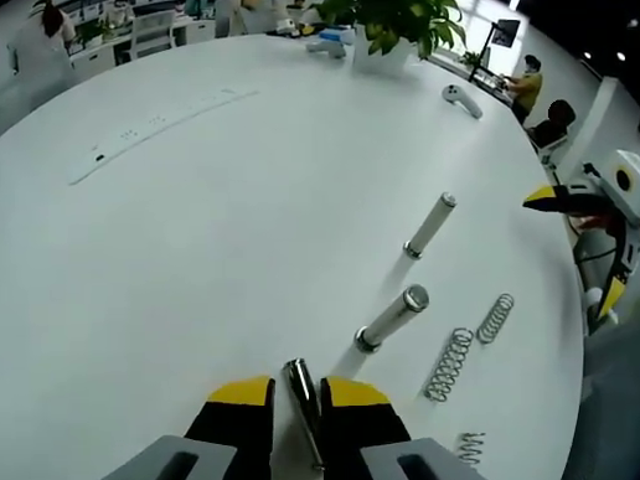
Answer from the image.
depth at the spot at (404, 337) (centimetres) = 15.1
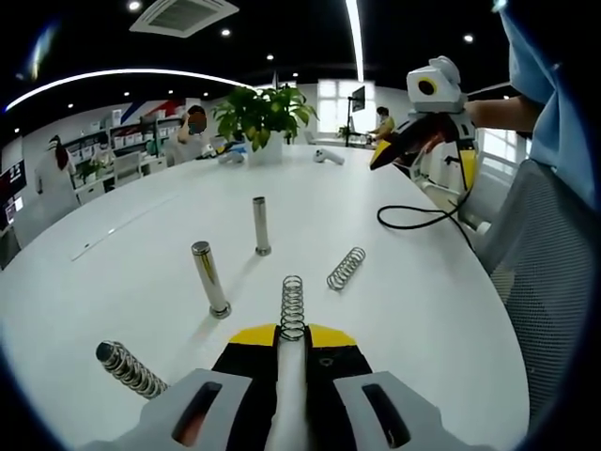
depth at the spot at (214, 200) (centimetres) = 35.9
